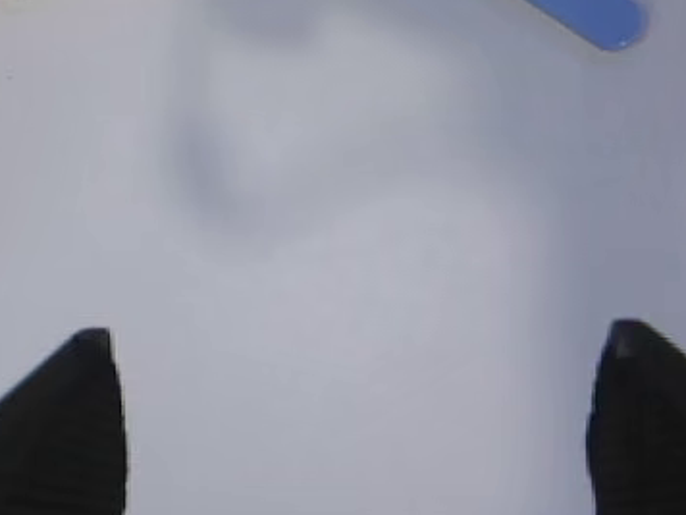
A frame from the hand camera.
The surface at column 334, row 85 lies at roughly 0.25 m from the camera.
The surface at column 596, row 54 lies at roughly 0.24 m from the camera.
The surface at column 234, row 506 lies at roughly 0.29 m from the camera.
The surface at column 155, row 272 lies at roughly 0.27 m from the camera.
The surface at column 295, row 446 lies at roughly 0.28 m from the camera.
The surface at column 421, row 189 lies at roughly 0.25 m from the camera.
